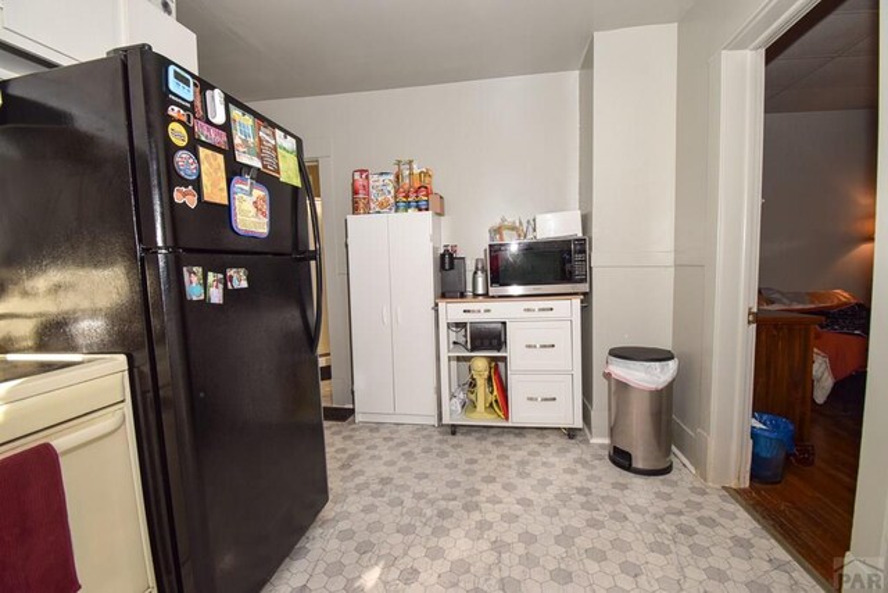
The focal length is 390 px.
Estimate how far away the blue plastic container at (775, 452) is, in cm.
193.7
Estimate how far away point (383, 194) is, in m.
2.828
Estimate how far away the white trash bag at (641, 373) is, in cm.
205.0
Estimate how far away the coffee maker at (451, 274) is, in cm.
290.0
